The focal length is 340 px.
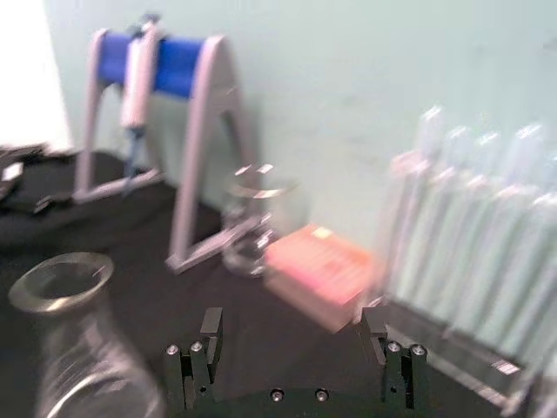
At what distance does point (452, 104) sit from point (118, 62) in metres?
0.452

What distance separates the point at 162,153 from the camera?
2.305ft

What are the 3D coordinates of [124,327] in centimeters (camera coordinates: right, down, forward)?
(-15.8, 12.3, 35.3)

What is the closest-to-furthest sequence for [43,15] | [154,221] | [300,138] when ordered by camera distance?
1. [300,138]
2. [154,221]
3. [43,15]

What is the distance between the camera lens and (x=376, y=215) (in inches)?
15.96

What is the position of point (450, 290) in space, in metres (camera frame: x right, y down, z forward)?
(0.187, 0.087, 0.365)

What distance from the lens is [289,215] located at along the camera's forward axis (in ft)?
1.411

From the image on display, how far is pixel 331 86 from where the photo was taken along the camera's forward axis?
39.5 centimetres

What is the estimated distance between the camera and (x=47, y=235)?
1.611 ft

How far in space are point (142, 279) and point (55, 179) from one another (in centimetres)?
40.3

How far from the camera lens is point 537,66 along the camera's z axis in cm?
26.6

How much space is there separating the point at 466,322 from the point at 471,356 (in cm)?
3.5

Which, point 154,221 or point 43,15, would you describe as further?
point 43,15

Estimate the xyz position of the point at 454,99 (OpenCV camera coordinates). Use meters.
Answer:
(0.163, -0.100, 0.312)

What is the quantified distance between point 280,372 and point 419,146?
0.848 feet

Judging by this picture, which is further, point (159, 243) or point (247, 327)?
point (159, 243)

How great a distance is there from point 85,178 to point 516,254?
612 mm

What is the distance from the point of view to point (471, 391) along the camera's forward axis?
0.308m

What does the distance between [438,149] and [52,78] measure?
1.092 m

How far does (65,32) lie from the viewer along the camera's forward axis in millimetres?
849

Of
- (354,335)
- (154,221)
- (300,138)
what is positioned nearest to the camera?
(354,335)

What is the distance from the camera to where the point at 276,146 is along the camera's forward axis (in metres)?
0.482

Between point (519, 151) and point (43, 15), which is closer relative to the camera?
point (519, 151)
